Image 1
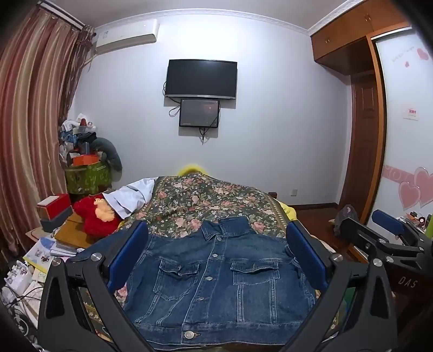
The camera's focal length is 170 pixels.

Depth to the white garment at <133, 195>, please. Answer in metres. About 0.84 m
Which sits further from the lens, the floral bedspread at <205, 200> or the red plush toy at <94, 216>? The floral bedspread
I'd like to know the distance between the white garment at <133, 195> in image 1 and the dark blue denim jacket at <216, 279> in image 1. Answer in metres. About 0.68 m
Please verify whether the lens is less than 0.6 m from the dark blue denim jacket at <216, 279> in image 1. Yes
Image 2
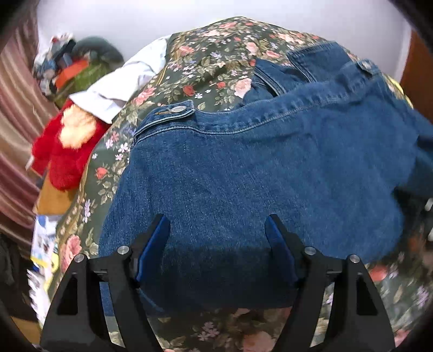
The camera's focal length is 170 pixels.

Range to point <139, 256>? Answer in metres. About 0.07 m
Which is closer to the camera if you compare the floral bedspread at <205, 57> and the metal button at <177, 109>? The metal button
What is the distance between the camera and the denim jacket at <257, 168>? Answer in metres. About 0.14 m
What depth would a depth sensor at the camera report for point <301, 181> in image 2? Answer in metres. About 0.13 m
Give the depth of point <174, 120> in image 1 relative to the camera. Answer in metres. About 1.67 m
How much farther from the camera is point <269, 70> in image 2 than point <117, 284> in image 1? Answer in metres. 0.14 m
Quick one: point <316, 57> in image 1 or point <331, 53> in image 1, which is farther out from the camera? Point <316, 57> in image 1
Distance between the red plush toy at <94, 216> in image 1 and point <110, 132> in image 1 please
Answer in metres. About 1.44 m
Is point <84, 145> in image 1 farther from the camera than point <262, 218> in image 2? Yes
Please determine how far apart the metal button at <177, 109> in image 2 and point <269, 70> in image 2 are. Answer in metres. About 0.15 m
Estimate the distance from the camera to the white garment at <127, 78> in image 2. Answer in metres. About 0.34 m
